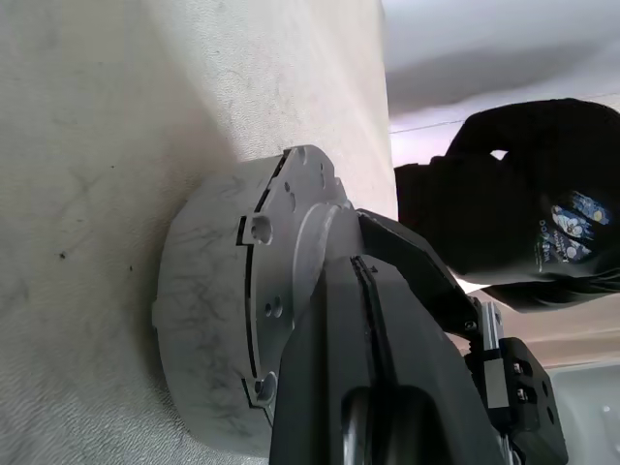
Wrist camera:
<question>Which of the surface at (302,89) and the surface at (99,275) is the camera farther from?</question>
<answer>The surface at (302,89).</answer>
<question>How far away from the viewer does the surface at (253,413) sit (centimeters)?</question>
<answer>7.7 centimetres.</answer>
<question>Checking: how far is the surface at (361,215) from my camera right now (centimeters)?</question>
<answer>14.3 centimetres.</answer>
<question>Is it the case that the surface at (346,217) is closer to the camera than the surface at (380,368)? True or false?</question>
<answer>False.</answer>
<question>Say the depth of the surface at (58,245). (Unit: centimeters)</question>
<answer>6.8 centimetres.</answer>
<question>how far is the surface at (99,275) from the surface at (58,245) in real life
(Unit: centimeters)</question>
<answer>1.0 centimetres.</answer>
